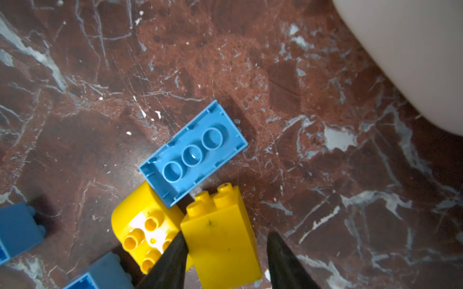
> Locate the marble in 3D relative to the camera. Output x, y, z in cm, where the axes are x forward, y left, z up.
(10.6, -7.9, -1.6)
